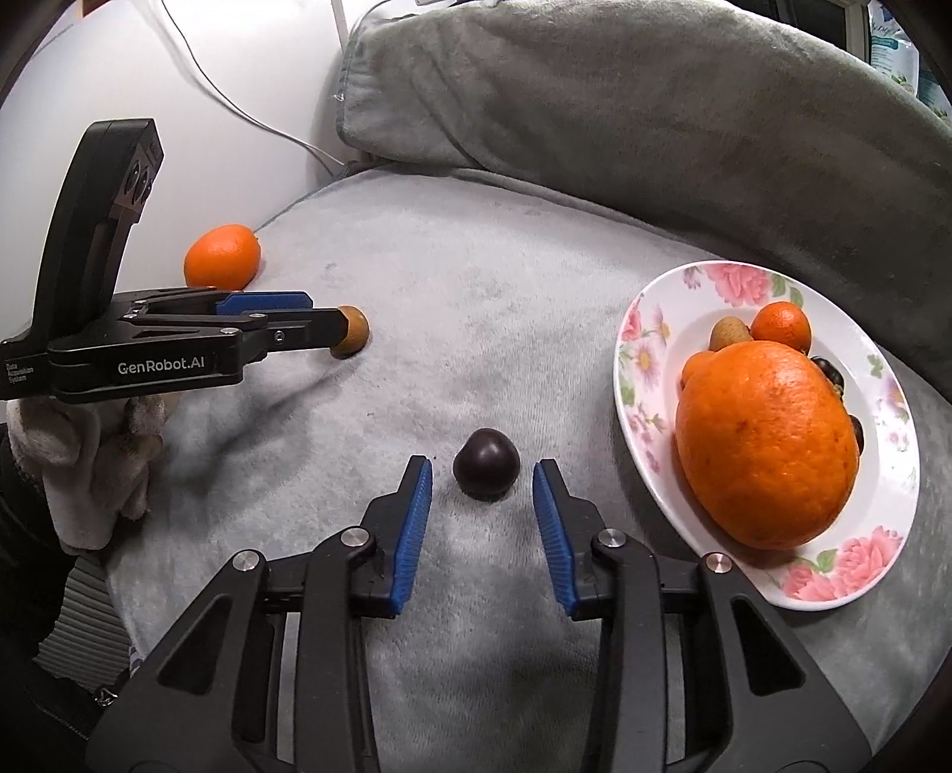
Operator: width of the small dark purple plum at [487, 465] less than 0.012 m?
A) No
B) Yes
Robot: A
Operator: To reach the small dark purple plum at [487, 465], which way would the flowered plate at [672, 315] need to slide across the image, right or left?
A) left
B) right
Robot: A
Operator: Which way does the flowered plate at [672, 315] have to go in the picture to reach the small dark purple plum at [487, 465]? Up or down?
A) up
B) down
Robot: B
